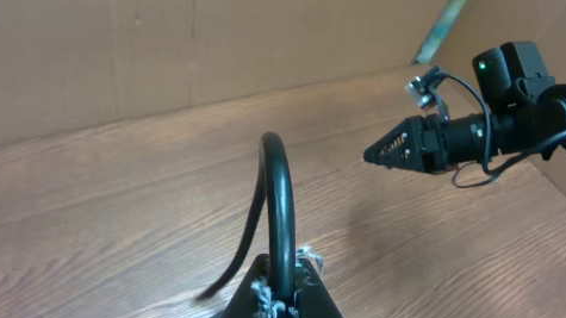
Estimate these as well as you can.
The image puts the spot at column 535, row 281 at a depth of 74.4 centimetres.
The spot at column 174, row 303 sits 59.0 centimetres from the camera.
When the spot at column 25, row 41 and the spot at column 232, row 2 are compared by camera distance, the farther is the spot at column 232, row 2.
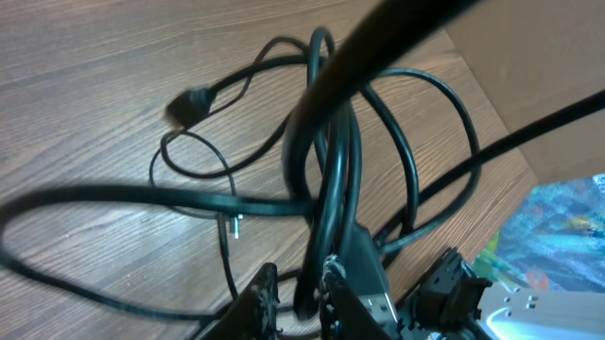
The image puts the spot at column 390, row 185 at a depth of 61.1 centimetres.
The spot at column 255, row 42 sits 57.1 centimetres from the camera.
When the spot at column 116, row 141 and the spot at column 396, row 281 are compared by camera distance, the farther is the spot at column 396, row 281.
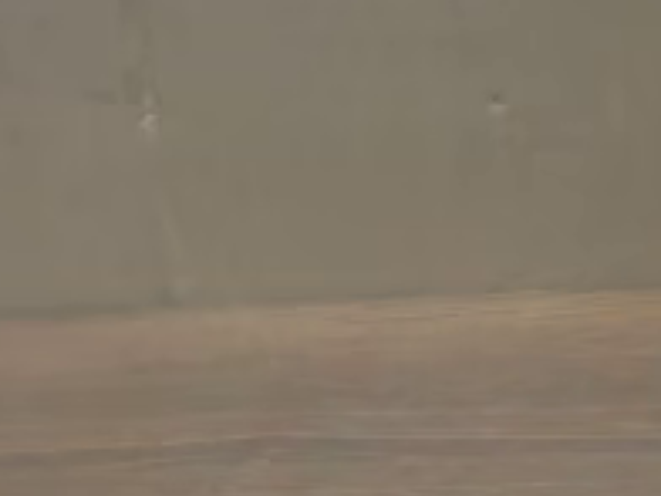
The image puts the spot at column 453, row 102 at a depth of 60.2 centimetres.
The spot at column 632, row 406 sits 49.8 centimetres from the camera.
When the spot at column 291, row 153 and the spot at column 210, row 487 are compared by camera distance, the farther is the spot at column 291, row 153.
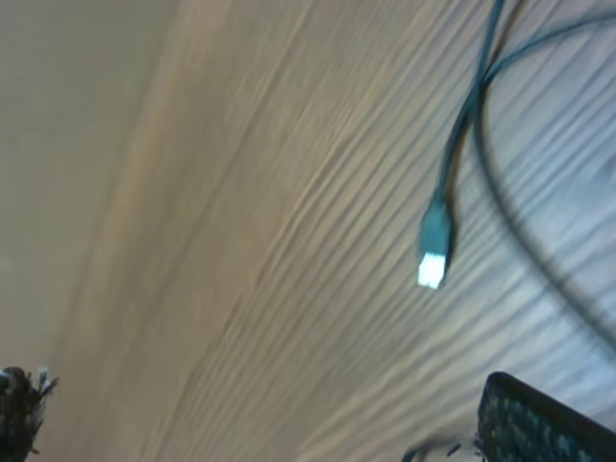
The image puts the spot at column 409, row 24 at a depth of 26.6 centimetres.
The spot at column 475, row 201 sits 24.5 centimetres from the camera.
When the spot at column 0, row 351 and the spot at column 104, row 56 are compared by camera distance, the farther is the spot at column 0, row 351.
